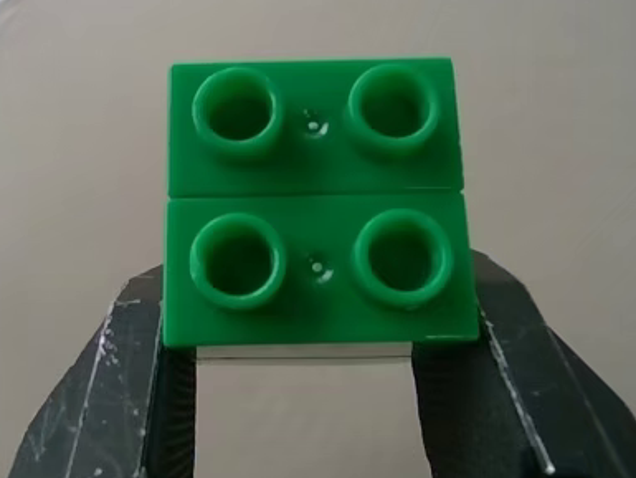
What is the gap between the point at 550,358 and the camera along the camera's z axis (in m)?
0.07

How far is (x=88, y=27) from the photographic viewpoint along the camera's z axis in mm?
167

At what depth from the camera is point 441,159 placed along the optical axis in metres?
0.08

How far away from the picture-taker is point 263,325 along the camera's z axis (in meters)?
0.07

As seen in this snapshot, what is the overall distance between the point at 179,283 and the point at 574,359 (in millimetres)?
43

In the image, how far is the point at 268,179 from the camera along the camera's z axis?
7.6cm

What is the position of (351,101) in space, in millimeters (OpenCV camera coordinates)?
(4, -16, 77)

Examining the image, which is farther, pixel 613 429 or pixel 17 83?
pixel 17 83

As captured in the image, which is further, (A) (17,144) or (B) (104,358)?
(A) (17,144)

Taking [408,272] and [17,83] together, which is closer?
[408,272]

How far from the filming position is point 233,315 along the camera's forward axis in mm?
71

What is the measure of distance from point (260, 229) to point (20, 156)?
0.337 feet

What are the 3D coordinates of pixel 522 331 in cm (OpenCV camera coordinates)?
(2.2, 1.0, 7.4)

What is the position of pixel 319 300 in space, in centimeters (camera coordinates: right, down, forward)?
(0.0, 0.7, 7.2)

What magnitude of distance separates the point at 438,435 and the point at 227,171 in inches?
1.69

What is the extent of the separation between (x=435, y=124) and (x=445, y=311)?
0.071 feet

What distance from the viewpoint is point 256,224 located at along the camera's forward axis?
7.1 cm

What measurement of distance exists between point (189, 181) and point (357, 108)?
0.070 feet

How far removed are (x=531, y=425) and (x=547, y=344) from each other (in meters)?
0.01

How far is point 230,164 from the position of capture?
76 millimetres

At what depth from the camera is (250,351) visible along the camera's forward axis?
7.3 cm
